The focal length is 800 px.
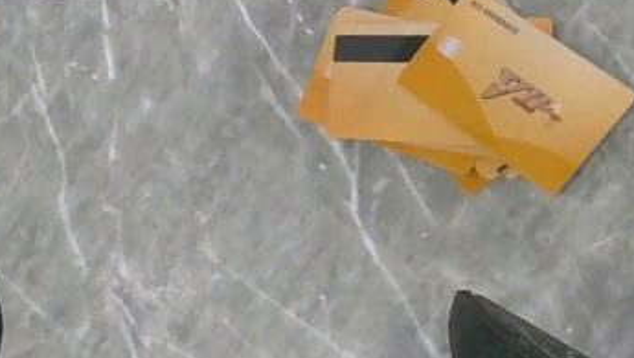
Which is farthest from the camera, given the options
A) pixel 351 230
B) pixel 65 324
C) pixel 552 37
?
pixel 65 324

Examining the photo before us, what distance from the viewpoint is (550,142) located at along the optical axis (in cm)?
34.2

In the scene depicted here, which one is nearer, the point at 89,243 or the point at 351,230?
the point at 351,230

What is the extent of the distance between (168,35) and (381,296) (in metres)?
0.174

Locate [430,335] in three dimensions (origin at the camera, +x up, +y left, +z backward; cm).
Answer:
(-7.0, -5.0, -35.6)

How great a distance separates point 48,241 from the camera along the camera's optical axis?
413 millimetres

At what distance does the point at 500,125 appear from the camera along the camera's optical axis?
348 mm

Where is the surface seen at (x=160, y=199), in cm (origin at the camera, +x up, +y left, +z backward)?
(-1.1, 8.0, -40.0)

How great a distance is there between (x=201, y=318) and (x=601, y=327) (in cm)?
18.2

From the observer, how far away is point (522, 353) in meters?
0.112

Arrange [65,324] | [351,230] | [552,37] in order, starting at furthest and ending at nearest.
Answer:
[65,324], [351,230], [552,37]

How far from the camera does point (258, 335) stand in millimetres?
376

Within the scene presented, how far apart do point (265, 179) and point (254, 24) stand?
0.079 metres

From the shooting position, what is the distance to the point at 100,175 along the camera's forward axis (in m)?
0.411

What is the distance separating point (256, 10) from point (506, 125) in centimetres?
13.8

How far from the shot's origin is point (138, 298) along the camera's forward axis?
0.395 meters

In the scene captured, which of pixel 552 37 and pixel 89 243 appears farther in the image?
pixel 89 243

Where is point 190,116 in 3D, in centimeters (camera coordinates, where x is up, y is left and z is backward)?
(3.1, 6.5, -40.3)

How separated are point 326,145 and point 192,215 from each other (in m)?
0.076

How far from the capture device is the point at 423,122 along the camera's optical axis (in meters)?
0.357

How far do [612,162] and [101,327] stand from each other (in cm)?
25.5

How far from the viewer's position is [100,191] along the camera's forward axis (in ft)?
1.344

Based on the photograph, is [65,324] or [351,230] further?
[65,324]
